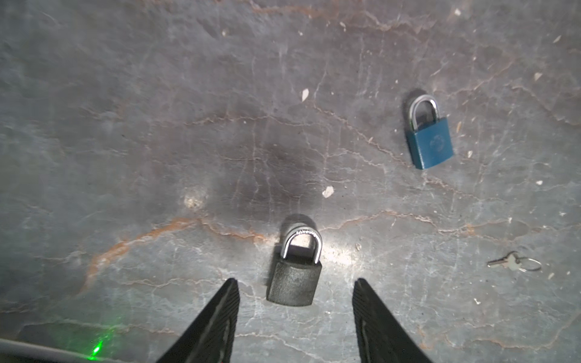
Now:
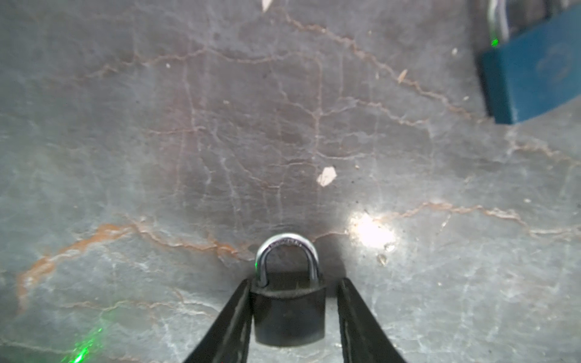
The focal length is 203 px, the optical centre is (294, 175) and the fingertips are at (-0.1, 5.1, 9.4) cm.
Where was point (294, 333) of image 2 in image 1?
[298, 296]
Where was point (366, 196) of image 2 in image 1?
[350, 205]
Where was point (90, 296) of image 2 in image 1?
[149, 275]
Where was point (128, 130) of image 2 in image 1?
[211, 156]
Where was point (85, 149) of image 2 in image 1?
[179, 165]
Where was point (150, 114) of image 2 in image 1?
[227, 148]
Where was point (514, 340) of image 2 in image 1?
[436, 304]
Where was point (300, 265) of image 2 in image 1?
[307, 250]
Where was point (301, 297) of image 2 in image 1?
[307, 270]
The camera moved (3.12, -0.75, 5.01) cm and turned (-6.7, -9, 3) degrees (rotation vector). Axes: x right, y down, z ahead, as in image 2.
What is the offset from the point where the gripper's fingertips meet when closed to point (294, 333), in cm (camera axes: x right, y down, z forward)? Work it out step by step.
Match in image 1: (298, 296)
Lens distortion: small
With the camera's turn undone = (298, 296) rotated by (6.7, 9, -3) degrees = (335, 266)
Disparity in y = 266 − 333 = -67 px
Pixels from centre = 266 − 175 = 91 px
Depth = (focal length × move down − pixels from centre × move ahead) ÷ disparity = (203 × (-0.75) − 91 × 5.01) ÷ (-67) = (-152.25 − 455.91) ÷ (-67) = -608.16 ÷ (-67) = 9.1 cm
Right of the camera ≈ 0.0 cm
Down from the camera ≈ 6.6 cm
Offset = (right, down, depth) − fingertips = (0.0, 6.6, 9.1) − (-0.1, 5.1, 9.4) = (0.1, 1.5, -0.3) cm
Would the fingertips close on that exact spot? maybe
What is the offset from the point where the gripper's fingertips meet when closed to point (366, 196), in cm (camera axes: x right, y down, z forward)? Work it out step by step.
Match in image 1: (350, 205)
Lens distortion: small
With the camera's turn undone = (350, 205) rotated by (6.7, 9, -3) degrees = (386, 178)
Disparity in x = 386 − 366 = 20 px
Pixels from centre = 386 − 294 = 92 px
Depth = (focal length × move right − pixels from centre × move ahead) ÷ disparity = (203 × 3.12 − 92 × 5.01) ÷ 20 = (633.36 − 460.92) ÷ 20 = 172.44 ÷ 20 = 8.6 cm
Right of the camera = (x − centre x) × depth ÷ focal length = (366 − 294) × 8.6 ÷ 203 = 3.1 cm
Down from the camera = (y − centre y) × depth ÷ focal length = (196 − 175) × 8.6 ÷ 203 = 0.9 cm
Offset = (right, down, depth) − fingertips = (3.1, 0.9, 8.6) − (-0.1, 5.1, 9.4) = (3.2, -4.2, -0.8) cm
Would the fingertips close on that exact spot? no
